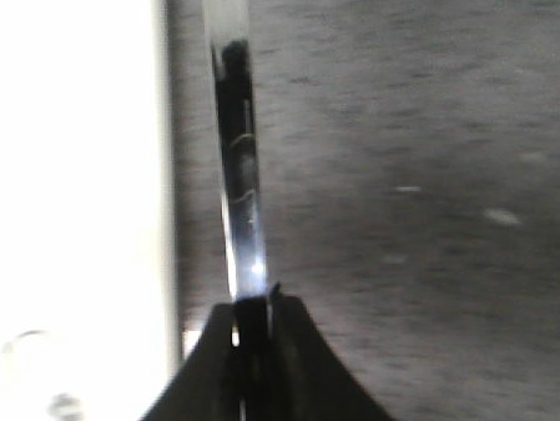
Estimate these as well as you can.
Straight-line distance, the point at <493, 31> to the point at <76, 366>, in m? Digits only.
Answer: 0.182
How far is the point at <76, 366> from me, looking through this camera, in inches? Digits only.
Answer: 8.5
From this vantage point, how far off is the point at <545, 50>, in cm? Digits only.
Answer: 20.7
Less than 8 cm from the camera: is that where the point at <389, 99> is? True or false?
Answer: false
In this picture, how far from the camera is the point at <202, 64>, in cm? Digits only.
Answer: 21.4
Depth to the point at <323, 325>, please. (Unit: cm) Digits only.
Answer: 21.2
